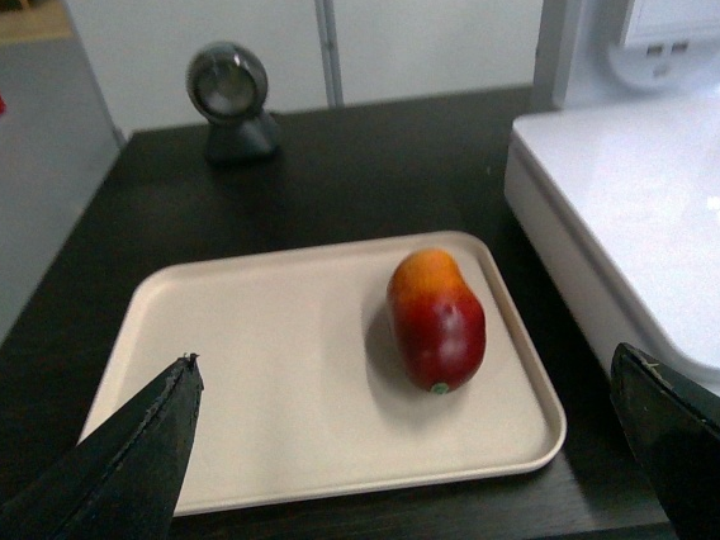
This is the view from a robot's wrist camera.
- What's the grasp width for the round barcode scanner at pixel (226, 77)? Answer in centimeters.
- I'd estimate 8.0 cm.
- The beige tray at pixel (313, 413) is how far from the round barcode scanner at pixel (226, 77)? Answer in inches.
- They're about 15.6 in apart.
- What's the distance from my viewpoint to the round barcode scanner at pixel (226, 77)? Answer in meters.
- I'd say 0.569 m.
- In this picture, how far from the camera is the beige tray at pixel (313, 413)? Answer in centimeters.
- I'd estimate 33.6 cm.
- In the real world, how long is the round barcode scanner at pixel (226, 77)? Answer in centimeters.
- close to 13.3 cm
